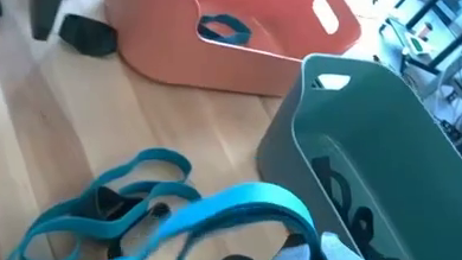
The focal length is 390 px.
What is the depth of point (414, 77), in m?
3.26
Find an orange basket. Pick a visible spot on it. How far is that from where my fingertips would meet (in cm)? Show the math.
Where the fingertips would meet: at (316, 252), depth ≈ 10.9 cm
Orange basket: at (289, 6), depth ≈ 54.2 cm
Forward = object depth − fingertip depth = 54.2 − 10.9 = 43.3 cm
Right of the fingertips ≈ 0.4 cm
Down from the fingertips ≈ -27.3 cm
Distance = √(forward² + right² + down²) = √(43.3² + 0.4² + (-27.3)²) = 51.2 cm
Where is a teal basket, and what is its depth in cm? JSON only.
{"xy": [363, 125], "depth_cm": 47.8}
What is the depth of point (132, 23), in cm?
35.0
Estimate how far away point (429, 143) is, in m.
0.44
